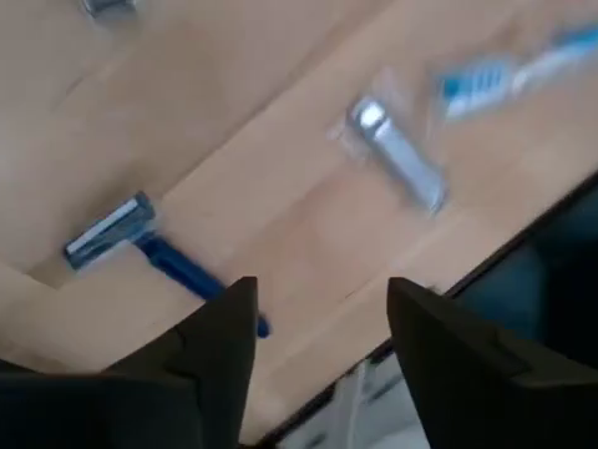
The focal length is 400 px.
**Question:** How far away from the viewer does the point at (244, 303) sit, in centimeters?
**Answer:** Estimated at 8.9 cm.

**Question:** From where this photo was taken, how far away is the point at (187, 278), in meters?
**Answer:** The depth is 0.188 m.

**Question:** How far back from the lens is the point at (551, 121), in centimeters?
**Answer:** Depth: 24.0 cm.

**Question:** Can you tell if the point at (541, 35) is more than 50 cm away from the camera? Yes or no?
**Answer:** no

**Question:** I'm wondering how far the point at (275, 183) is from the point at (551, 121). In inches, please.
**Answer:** ~6.8 in

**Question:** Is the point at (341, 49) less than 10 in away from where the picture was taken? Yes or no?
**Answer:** yes

